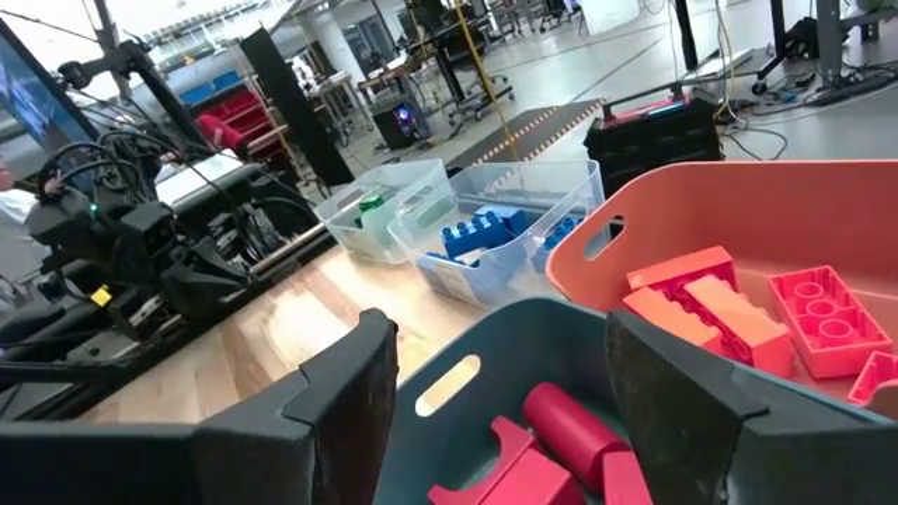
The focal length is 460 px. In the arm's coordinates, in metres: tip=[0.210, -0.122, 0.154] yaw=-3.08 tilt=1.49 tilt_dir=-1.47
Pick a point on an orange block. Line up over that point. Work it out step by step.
Orange block: at (755, 335)
Going straight down, the gripper lands: below the image
Offset right in the image: about 0.100 m
Offset up in the image: about 0.102 m
Image right, in the arm's axes = (cos(yaw), sin(yaw)) = (cos(-3.08), sin(-3.08)) = (-0.998, -0.062)
Image up, in the arm's axes = (-sin(yaw), cos(yaw)) = (0.062, -0.998)
Move = offset right * image right + offset up * image up = 0.100 * (-0.998, -0.062) + 0.102 * (0.062, -0.998) = (-0.093, -0.108) m
Target = tip + move = (0.210, -0.122) + (-0.093, -0.108) = (0.117, -0.230) m
Length of the move = sqrt((-0.093)^2 + (-0.108)^2) = 0.143 m
Already lined up (within 0.02 m)? 0.143 >= 0.02, so no
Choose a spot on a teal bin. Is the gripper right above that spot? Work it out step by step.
Teal bin: at (535, 342)
Going straight down, the gripper lands: below the image
Offset right in the image: about -0.008 m
Offset up in the image: about 0.134 m
Image right, in the arm's axes = (cos(yaw), sin(yaw)) = (cos(-3.08), sin(-3.08)) = (-0.998, -0.062)
Image up, in the arm's axes = (-sin(yaw), cos(yaw)) = (0.062, -0.998)
Move = offset right * image right + offset up * image up = -0.008 * (-0.998, -0.062) + 0.134 * (0.062, -0.998) = (0.016, -0.133) m
Target = tip + move = (0.210, -0.122) + (0.016, -0.133) = (0.226, -0.255) m
Length of the move = sqrt(0.016^2 + (-0.133)^2) = 0.134 m
Lined up (within 0.02 m)? 0.134 >= 0.02, so no
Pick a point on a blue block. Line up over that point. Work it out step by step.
Blue block: at (479, 233)
Going straight down, the gripper lands: below the image
Offset right in the image: about -0.035 m
Offset up in the image: about 0.335 m
Image right, in the arm's axes = (cos(yaw), sin(yaw)) = (cos(-3.08), sin(-3.08)) = (-0.998, -0.062)
Image up, in the arm's axes = (-sin(yaw), cos(yaw)) = (0.062, -0.998)
Move = offset right * image right + offset up * image up = -0.035 * (-0.998, -0.062) + 0.335 * (0.062, -0.998) = (0.056, -0.332) m
Target = tip + move = (0.210, -0.122) + (0.056, -0.332) = (0.266, -0.454) m
Length of the move = sqrt(0.056^2 + (-0.332)^2) = 0.337 m
Already lined up (within 0.02 m)? 0.337 >= 0.02, so no
